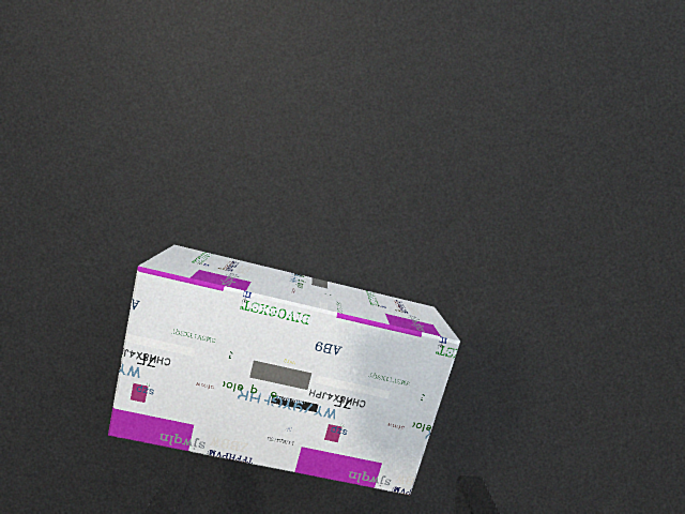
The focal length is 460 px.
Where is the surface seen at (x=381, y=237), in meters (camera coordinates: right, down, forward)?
(0.013, -0.007, 0.155)

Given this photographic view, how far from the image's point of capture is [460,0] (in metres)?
0.141

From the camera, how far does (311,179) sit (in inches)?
5.92

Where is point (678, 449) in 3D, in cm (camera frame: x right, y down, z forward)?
(12.9, 7.4, 17.8)

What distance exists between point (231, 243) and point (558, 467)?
148 mm

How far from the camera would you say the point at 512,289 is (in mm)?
161

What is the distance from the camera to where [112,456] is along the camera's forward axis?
168 mm

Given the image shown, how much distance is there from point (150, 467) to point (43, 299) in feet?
0.233

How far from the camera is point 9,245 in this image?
0.494ft

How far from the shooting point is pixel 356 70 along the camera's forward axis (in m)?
0.144

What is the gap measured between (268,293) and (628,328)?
0.428 feet

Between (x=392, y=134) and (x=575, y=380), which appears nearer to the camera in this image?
(x=392, y=134)

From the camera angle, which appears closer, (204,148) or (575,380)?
(204,148)

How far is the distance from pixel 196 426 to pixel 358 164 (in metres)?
0.093

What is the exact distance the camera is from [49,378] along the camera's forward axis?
0.527 feet

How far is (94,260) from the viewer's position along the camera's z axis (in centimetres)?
15.3

